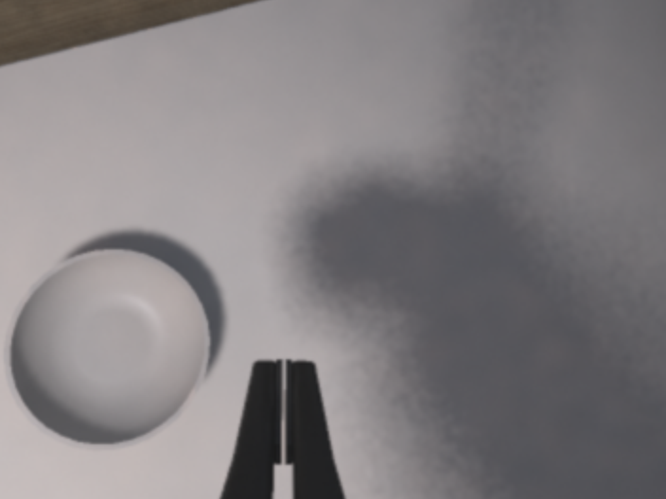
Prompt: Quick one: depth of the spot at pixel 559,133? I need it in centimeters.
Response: about 49.0 centimeters

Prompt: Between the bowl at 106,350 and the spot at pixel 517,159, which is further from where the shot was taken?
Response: the spot at pixel 517,159

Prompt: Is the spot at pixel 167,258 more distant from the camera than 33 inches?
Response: nope

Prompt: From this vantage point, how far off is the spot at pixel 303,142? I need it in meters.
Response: about 0.394 meters

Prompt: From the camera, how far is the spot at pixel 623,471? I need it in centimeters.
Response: about 44.8 centimeters

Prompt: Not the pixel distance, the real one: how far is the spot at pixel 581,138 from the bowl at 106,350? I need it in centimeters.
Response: about 42.9 centimeters

